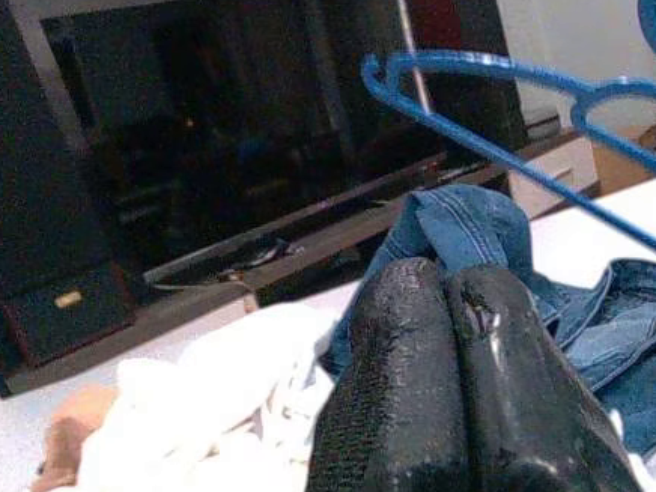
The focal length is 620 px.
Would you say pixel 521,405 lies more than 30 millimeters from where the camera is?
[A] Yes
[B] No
[A]
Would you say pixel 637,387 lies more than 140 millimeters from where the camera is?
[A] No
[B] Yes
[B]
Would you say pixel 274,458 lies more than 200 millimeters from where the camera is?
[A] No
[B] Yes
[B]
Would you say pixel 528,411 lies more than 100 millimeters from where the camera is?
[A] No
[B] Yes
[A]
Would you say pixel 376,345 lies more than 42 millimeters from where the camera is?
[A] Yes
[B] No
[A]
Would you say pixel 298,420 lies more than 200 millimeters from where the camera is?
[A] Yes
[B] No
[A]
